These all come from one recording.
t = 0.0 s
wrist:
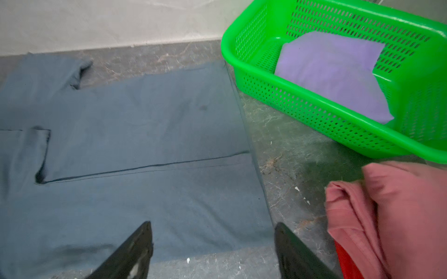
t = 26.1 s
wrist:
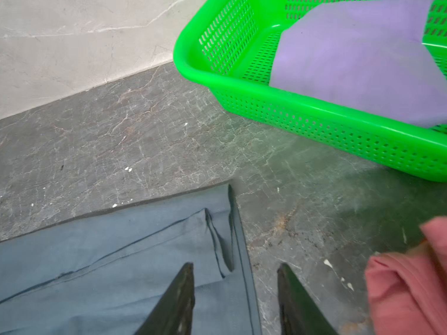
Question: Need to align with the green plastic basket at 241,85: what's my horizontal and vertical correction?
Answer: 6 millimetres to the right / 60 millimetres up

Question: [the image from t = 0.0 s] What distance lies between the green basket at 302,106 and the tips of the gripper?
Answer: approx. 246 millimetres

